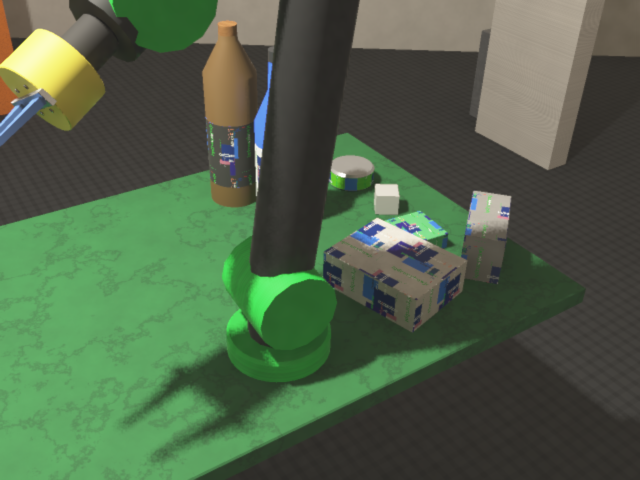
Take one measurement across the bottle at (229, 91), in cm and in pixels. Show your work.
Physical size ~ 31.5 cm
Edges: (227, 21), (234, 206)
Size in pixels = sqrt((234 - 227)**2 + (206 - 21)**2) = 185 px
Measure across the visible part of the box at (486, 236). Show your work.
Physical size ~ 5.8 cm
Edges: (465, 233), (505, 240)
Size in pixels = sqrt((505 - 465)**2 + (240 - 233)**2) = 41 px
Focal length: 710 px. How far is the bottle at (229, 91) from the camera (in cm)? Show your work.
Depth = focal length * physical size / size in pixels = 710 * 31.5 / 185 = 120.9 cm
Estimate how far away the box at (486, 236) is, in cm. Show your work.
Depth = focal length * physical size / size in pixels = 710 * 5.8 / 41 = 100.4 cm
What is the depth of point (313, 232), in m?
0.83
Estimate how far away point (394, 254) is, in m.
1.04
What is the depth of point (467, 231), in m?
1.06
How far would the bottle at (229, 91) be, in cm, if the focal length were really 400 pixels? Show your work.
Depth = focal length * physical size / size in pixels = 400 * 31.5 / 185 = 68.1 cm
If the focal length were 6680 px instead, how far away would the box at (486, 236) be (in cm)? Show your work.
Depth = focal length * physical size / size in pixels = 6680 * 5.8 / 41 = 945.0 cm
